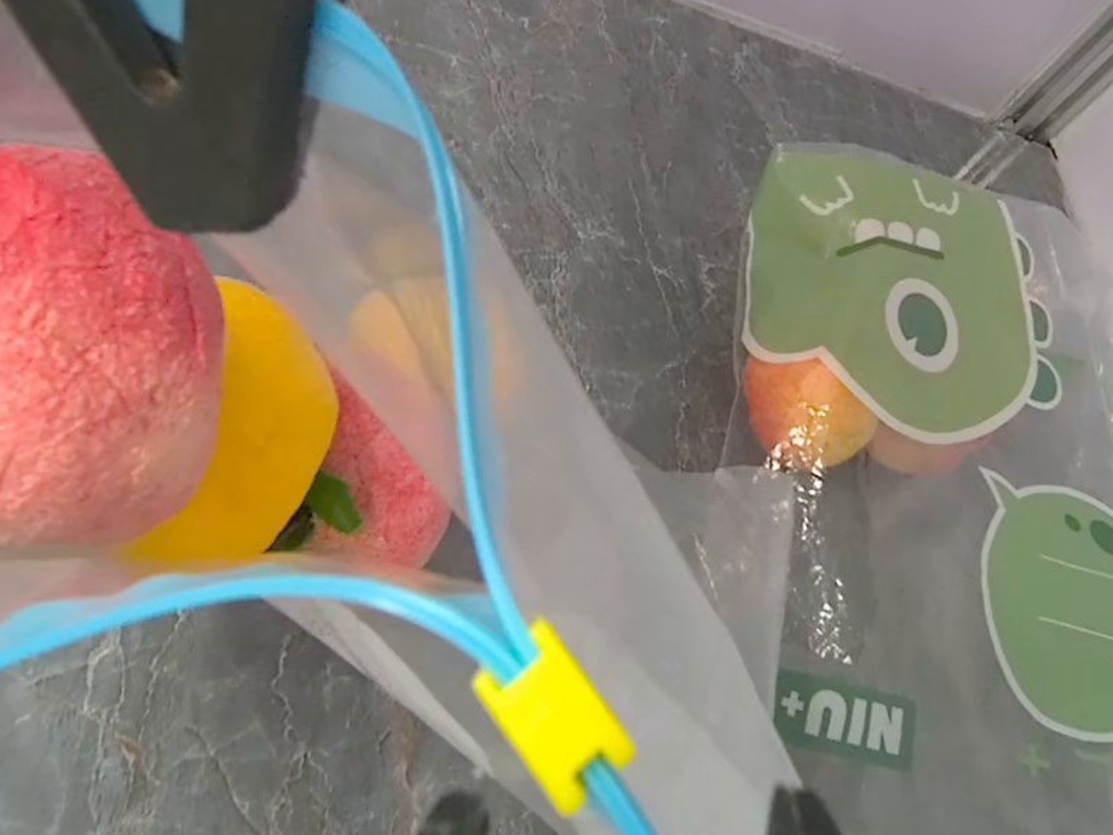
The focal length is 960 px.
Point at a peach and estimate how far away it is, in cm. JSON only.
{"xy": [813, 425], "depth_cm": 43.9}
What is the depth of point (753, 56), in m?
0.66
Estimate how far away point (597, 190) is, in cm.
52.8
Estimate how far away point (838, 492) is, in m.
0.43
